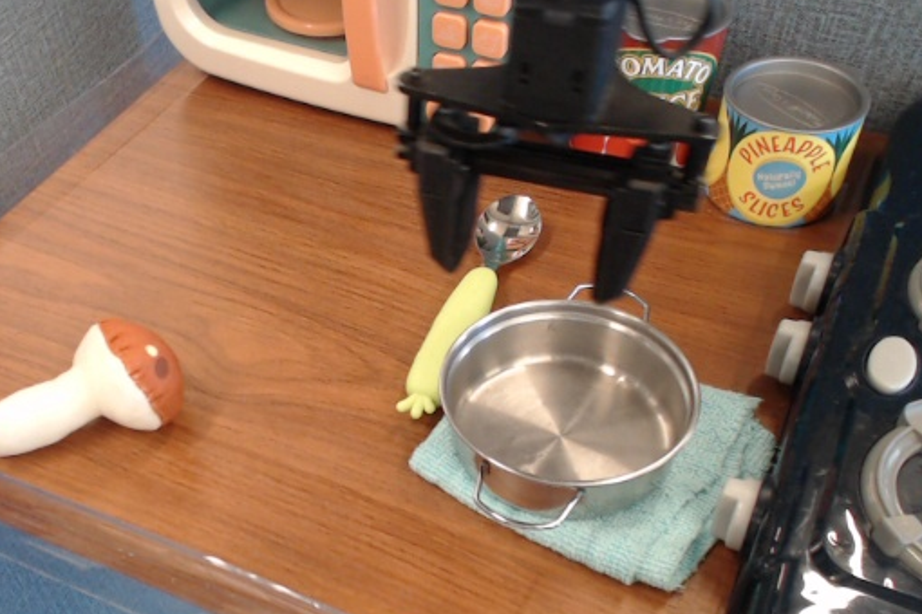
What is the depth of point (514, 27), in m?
0.318
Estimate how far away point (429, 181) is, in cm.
35.9
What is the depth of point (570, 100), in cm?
32.7
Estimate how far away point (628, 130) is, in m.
0.330
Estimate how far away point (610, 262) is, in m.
0.359
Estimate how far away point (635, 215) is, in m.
0.343
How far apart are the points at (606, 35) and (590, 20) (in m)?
0.007
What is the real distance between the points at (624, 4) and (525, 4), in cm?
4.5
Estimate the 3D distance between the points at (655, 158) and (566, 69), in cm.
4.2
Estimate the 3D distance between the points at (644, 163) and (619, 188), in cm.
1.1
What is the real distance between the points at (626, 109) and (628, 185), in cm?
2.3
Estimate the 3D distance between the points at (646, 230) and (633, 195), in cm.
1.3
